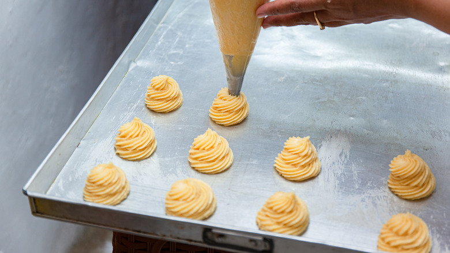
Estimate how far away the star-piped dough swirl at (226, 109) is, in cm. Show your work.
Edge pixels: (209, 110), (249, 109)
Real span ≈ 4.2 cm
Span in pixels = √((249 - 209)² + (110 - 109)²) = 40 px
Focal length ≈ 830 px
Distance from the camera = focal length · real span / span in pixels = 830 · 4.2 / 40 = 87.2 cm
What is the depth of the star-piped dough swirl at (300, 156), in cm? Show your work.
Edge pixels: (273, 164), (320, 164)
Real span ≈ 4.6 cm
Span in pixels = 320 - 273 = 47 px
Distance from the camera = focal length · real span / span in pixels = 830 · 4.6 / 47 = 81.2 cm
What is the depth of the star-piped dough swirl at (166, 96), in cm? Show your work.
Edge pixels: (144, 98), (183, 98)
Real span ≈ 4.1 cm
Span in pixels = 183 - 144 = 39 px
Distance from the camera = focal length · real span / span in pixels = 830 · 4.1 / 39 = 87.3 cm
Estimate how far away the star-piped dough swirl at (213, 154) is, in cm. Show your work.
Edge pixels: (187, 157), (233, 157)
Real span ≈ 4.6 cm
Span in pixels = 233 - 187 = 46 px
Distance from the camera = focal length · real span / span in pixels = 830 · 4.6 / 46 = 83.0 cm
